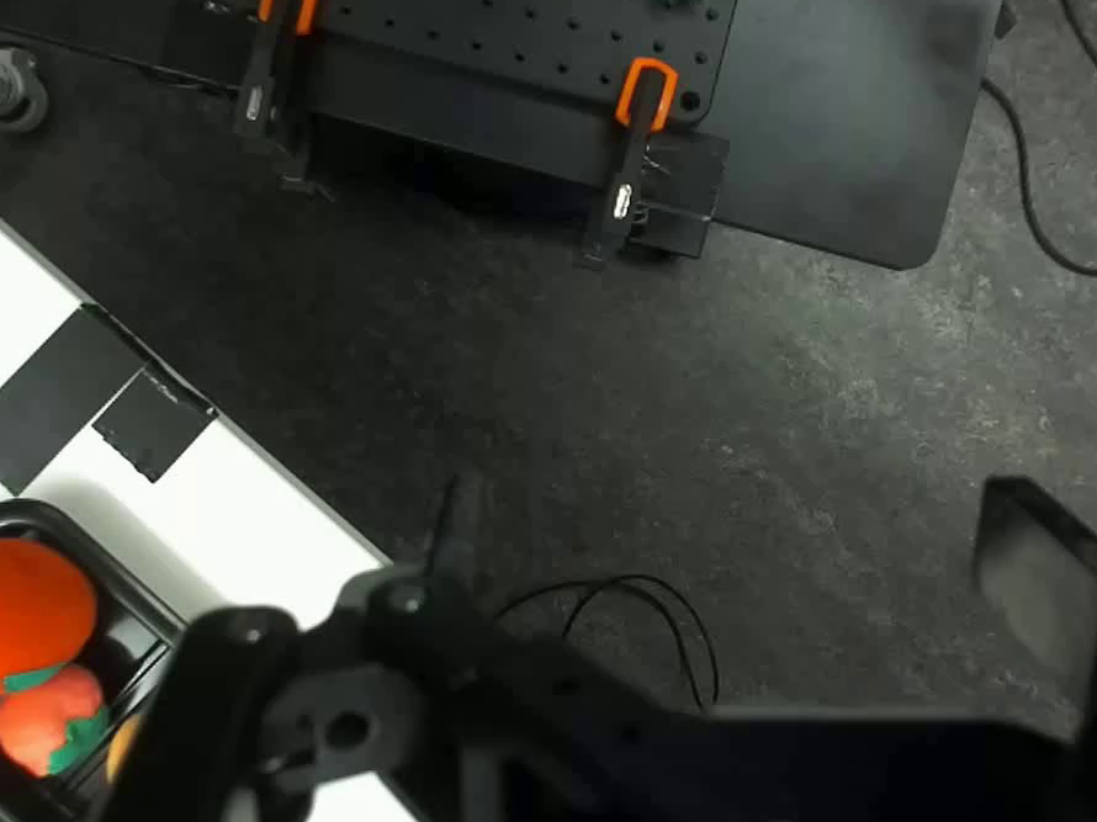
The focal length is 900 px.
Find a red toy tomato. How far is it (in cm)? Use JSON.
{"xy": [51, 720], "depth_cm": 48.0}
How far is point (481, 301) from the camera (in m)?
1.339
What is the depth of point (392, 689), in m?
0.112
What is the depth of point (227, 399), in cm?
134.0
